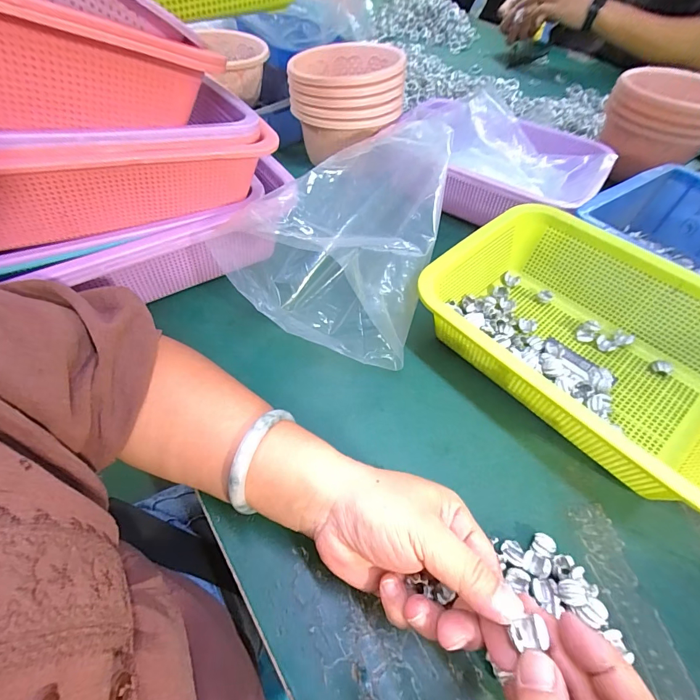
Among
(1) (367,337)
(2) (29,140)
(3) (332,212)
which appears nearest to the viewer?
(2) (29,140)

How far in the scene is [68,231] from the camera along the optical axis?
292mm

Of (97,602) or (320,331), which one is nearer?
(97,602)

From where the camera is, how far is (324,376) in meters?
0.355

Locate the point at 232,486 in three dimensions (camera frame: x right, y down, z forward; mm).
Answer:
(-70, 81, 226)

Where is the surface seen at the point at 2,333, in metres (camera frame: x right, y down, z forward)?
(-0.173, -0.008, 0.183)

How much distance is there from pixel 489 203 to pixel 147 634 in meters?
0.511

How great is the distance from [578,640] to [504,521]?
0.111 meters

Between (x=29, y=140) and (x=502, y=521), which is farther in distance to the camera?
(x=502, y=521)

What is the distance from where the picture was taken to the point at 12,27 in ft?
0.625

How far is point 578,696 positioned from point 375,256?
0.279m

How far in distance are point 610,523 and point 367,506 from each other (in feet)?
0.685

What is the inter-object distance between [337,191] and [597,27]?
932 mm

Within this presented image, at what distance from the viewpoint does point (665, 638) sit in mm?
253

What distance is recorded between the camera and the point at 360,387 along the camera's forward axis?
0.351 m

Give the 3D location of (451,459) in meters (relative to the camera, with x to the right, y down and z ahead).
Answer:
(0.081, 0.088, 0.315)

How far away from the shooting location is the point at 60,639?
0.469 ft

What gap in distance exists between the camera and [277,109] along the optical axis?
1.856 ft

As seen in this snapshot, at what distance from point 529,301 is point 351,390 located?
0.721 feet

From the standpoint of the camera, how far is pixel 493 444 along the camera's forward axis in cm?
32.7

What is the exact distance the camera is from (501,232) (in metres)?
0.392

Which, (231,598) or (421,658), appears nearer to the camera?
(421,658)

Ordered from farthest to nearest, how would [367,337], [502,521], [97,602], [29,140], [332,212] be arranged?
[367,337] > [332,212] > [502,521] > [29,140] > [97,602]
